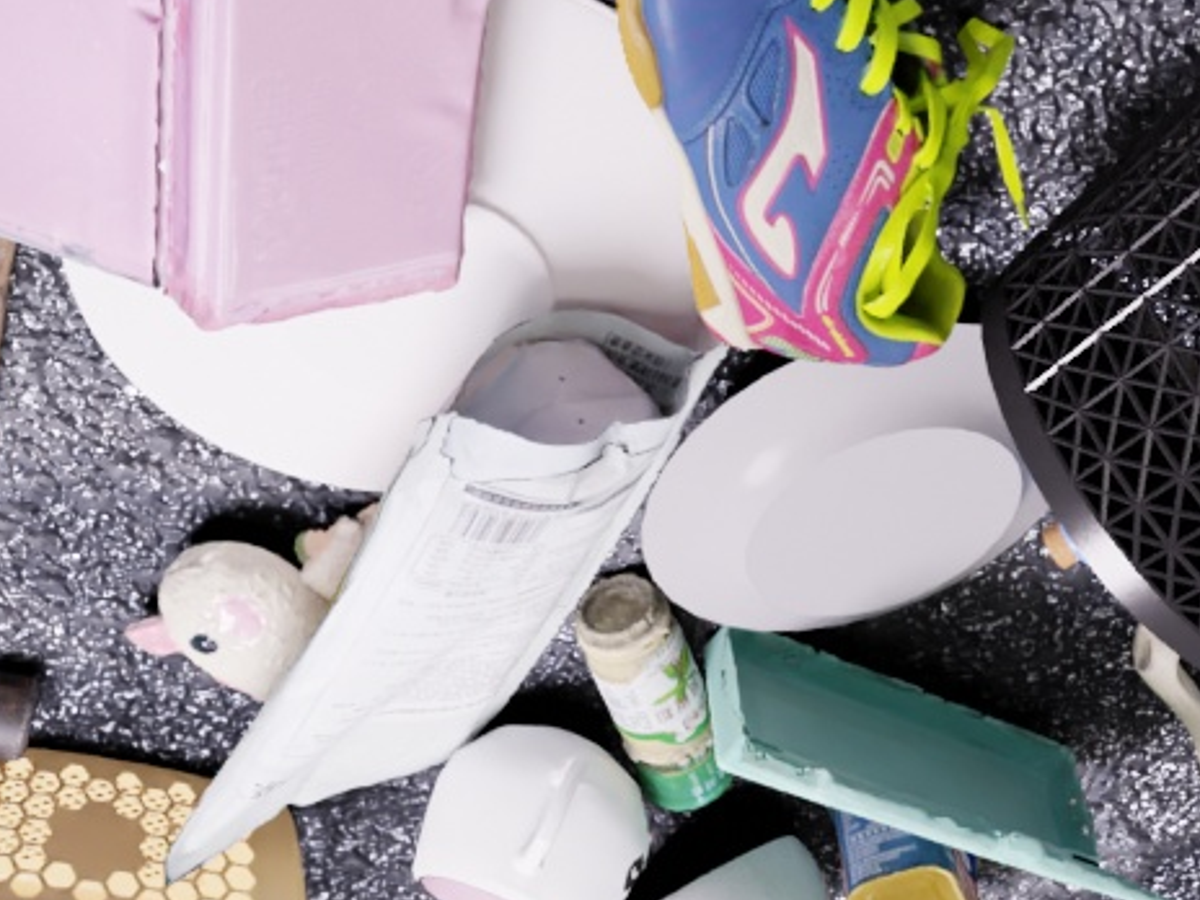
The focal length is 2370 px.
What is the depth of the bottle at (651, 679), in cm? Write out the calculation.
Endpoints: (602, 578), (704, 807)
Physical size ≈ 10.0 cm
Size in the image = √((704 - 602)² + (807 - 578)²) = 251 px
Depth = focal length · physical size / size in the image = 2370 · 10.0 / 251 = 94.4 cm
